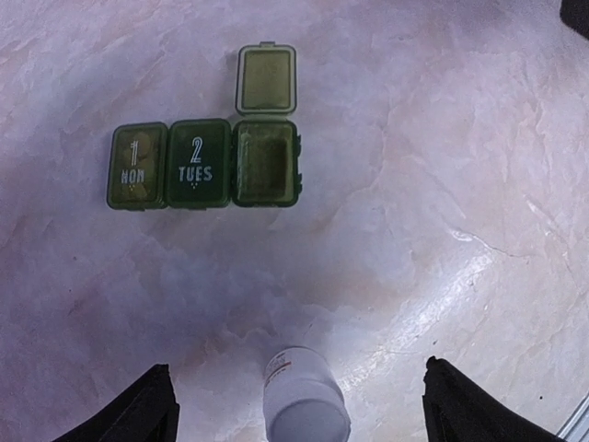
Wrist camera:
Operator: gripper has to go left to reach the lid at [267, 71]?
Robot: Yes.
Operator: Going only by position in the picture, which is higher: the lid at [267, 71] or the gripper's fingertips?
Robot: The lid at [267, 71].
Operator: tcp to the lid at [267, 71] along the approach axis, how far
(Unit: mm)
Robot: 101 millimetres.
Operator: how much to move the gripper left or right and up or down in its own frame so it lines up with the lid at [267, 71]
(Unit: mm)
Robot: 15 millimetres left; 88 millimetres up.
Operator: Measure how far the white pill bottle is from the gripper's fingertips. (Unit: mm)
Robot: 8 millimetres.
